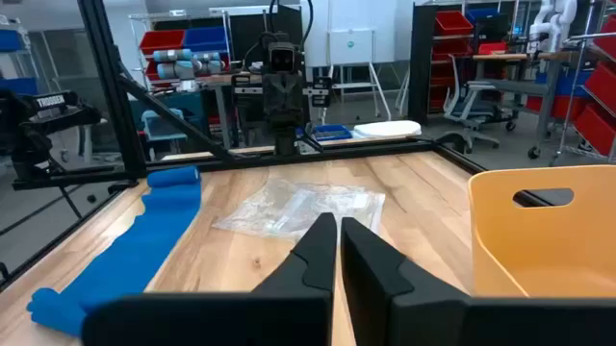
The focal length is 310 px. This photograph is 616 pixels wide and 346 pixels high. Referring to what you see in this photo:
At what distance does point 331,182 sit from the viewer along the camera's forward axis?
62.5 centimetres

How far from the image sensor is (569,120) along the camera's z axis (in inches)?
106.74

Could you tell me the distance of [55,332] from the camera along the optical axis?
1.014 ft

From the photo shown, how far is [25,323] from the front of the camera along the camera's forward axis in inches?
12.76

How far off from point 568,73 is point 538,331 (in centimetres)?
354.9

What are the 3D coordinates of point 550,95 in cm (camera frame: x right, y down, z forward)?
(219.3, -71.7, 280.6)

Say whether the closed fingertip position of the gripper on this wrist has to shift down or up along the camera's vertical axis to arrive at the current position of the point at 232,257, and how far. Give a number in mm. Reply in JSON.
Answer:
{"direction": "down", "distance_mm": 91}

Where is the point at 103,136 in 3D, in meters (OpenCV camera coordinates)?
(-1.750, -0.317, 2.625)

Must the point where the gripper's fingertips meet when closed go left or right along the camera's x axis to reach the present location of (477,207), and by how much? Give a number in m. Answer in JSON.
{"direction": "right", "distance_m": 0.157}

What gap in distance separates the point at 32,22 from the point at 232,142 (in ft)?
10.77

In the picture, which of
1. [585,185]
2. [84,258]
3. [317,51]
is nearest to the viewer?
[585,185]

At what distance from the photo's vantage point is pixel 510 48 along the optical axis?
357.1 centimetres

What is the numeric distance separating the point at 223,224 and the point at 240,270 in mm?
129

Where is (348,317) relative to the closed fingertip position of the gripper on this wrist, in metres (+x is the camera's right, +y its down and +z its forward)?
(0.028, 0.121, 0.192)

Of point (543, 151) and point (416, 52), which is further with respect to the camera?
point (416, 52)

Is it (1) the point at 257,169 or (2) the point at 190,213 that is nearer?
(2) the point at 190,213

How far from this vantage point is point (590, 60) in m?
2.46

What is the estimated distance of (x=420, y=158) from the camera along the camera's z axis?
2.372ft

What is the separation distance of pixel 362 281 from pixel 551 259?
1.159 ft

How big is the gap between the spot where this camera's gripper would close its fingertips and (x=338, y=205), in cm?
42.4

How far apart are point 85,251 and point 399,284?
1.722 ft

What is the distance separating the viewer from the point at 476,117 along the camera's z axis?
338.7 centimetres

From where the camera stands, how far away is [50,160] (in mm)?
743

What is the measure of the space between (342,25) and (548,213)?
4552 millimetres

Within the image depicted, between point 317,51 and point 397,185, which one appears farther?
point 317,51

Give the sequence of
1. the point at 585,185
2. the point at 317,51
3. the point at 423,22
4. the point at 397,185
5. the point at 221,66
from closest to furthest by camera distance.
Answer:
the point at 585,185
the point at 397,185
the point at 221,66
the point at 423,22
the point at 317,51

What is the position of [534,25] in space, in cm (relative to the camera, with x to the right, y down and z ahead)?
(200.7, -132.7, 274.4)
